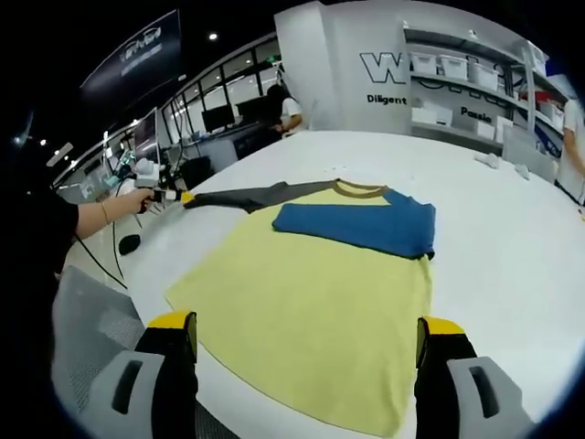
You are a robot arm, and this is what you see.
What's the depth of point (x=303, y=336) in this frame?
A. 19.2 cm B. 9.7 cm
A

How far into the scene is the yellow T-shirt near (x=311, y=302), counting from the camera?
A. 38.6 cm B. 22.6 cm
B

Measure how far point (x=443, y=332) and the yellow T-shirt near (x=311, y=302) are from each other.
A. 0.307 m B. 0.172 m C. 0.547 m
B

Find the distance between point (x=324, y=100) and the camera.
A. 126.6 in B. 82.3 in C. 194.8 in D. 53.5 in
B

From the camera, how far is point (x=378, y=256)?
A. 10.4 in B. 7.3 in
A

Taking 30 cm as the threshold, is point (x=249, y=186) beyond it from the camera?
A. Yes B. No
A

